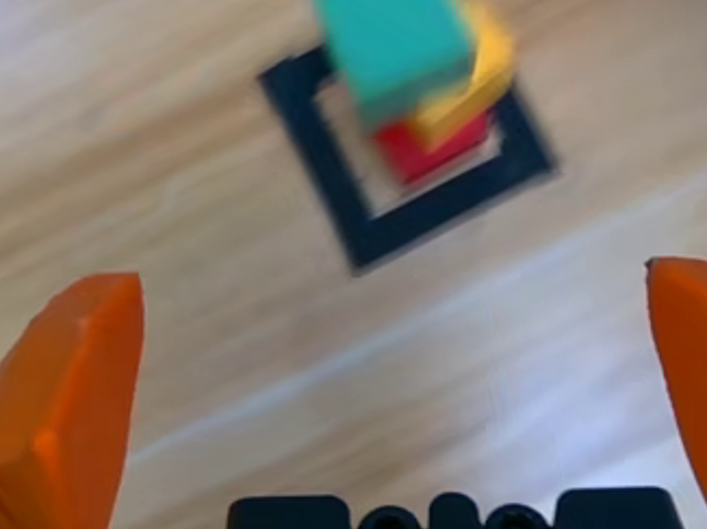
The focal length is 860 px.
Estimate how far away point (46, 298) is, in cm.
38.3
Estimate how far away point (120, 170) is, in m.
0.388
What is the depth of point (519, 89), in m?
0.378
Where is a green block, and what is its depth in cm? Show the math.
Position in the image: (397, 35)
Edge pixels: (332, 59), (457, 9)
Span in the image = sqrt((457 - 332)^2 + (59 - 9)^2) = 135 px
Real span ≈ 4.1 cm
Distance = focal length * real span / span in the image = 860 * 4.1 / 135 = 26.1 cm
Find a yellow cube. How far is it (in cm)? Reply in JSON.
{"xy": [456, 107], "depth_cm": 30.4}
